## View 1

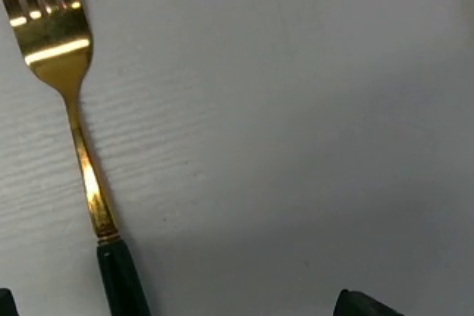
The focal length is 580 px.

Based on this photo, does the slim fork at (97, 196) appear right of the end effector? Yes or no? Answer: No.
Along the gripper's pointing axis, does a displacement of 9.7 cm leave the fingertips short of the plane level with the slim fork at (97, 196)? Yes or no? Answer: No.
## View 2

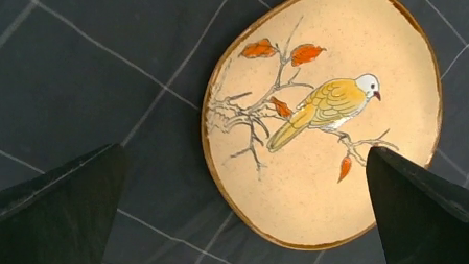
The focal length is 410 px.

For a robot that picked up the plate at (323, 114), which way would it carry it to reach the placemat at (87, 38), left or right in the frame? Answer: Left.
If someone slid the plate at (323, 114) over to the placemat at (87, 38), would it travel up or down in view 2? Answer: Up.
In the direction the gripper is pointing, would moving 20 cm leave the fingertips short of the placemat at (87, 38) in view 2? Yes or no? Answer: No.
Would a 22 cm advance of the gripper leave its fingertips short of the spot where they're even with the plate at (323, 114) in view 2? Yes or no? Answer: No.
